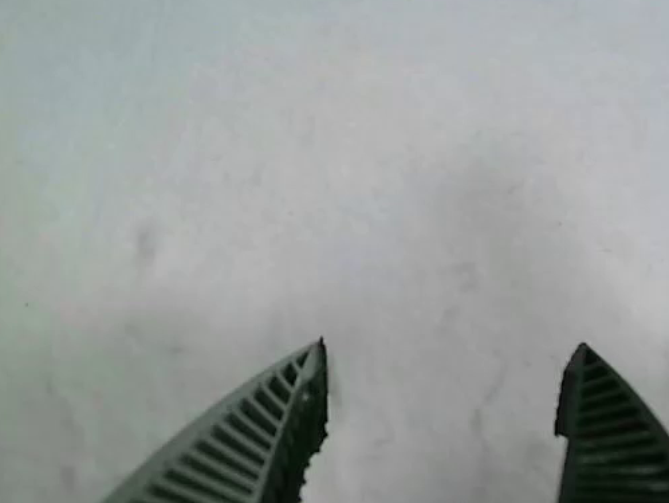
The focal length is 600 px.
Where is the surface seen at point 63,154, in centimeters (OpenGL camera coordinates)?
(-9.7, 3.5, -22.1)

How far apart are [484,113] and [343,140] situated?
0.196ft

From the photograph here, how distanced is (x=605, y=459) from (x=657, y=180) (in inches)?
6.75

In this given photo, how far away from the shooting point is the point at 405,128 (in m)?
0.237

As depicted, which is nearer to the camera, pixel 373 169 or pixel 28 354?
pixel 28 354

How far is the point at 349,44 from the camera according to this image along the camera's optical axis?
0.255m

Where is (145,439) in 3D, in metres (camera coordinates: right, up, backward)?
(-0.054, -0.054, -0.179)

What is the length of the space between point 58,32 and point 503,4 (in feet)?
0.627

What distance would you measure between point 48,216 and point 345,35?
13.7 centimetres

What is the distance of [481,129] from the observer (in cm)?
23.9

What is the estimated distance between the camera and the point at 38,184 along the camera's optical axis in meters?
0.215

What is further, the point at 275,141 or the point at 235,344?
the point at 275,141

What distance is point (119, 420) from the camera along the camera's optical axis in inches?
7.14

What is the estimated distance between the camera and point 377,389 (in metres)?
0.190

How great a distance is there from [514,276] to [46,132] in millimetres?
176

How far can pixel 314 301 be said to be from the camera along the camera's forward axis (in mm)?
202

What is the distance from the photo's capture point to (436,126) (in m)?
0.238

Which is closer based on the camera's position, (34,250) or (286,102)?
(34,250)

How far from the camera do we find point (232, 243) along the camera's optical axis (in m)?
0.210

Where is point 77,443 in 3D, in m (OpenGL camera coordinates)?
(-0.073, -0.054, -0.178)

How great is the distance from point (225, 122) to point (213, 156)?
0.053 feet
